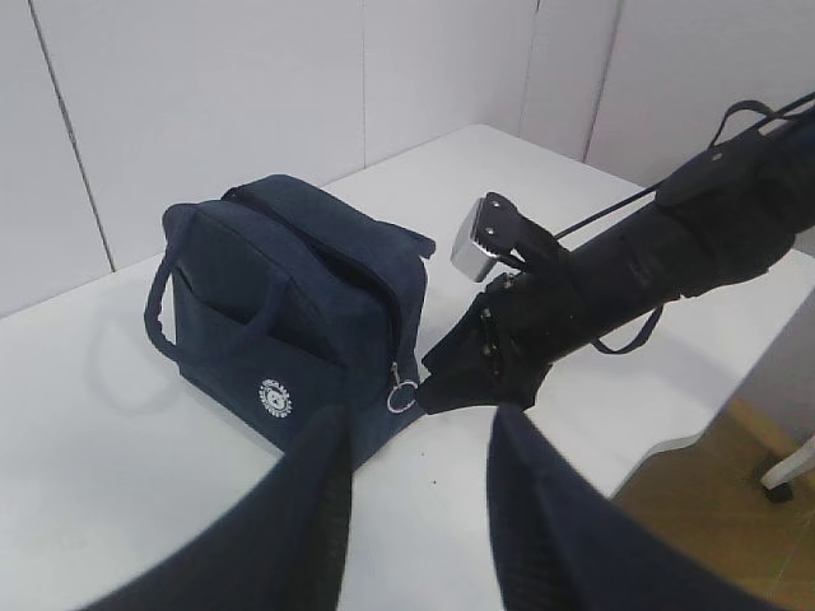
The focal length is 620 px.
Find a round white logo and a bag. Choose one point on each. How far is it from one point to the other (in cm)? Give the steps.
Round white logo: at (275, 400), depth ≈ 49.8 cm
Bag: at (298, 292), depth ≈ 43.5 cm
Offset in the image plane ≈ 9.1 cm
Depth offset = 49.8 − 43.5 = 6.3 cm
Straight-line distance = √(offset in the image plane² + depth offset²) = √(9.1² + 6.3²) = 11.1 cm
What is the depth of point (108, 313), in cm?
66.9
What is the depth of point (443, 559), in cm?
47.6
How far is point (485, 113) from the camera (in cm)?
111.3
